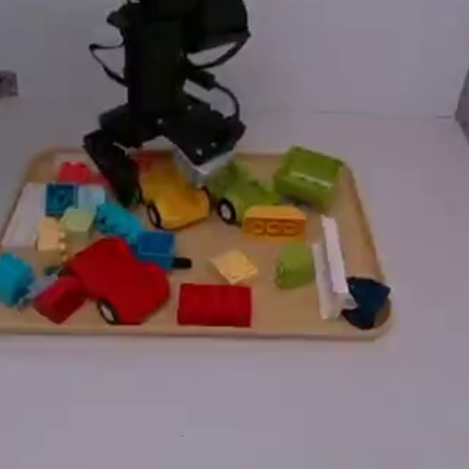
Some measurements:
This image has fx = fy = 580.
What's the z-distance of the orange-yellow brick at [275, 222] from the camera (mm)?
~589 mm
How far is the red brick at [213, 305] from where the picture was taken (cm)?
~50.4 cm
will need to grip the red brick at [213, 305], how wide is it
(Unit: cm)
~3.7 cm
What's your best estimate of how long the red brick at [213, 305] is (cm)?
~6.4 cm
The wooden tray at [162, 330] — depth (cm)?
~49.6 cm
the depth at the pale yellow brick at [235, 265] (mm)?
~546 mm
